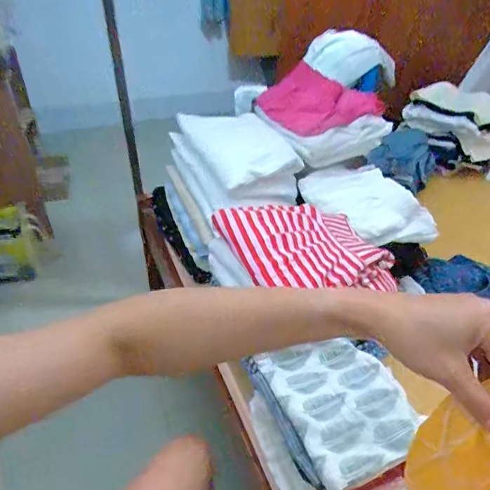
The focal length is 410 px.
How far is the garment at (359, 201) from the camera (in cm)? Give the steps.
Endpoints: (316, 170), (429, 242)
True size ≈ 26.1 cm
Apparent size = √((429 − 316)² + (242 − 170)²) = 134 px
Depth = focal length × true size ÷ apparent size = 410 × 26.1 ÷ 134 = 79.9 cm
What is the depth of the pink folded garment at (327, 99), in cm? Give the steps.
Endpoints: (255, 100), (384, 110)
True size ≈ 28.4 cm
Apparent size = √((384 − 255)² + (110 − 100)²) = 129 px
Depth = focal length × true size ÷ apparent size = 410 × 28.4 ÷ 129 = 90.3 cm
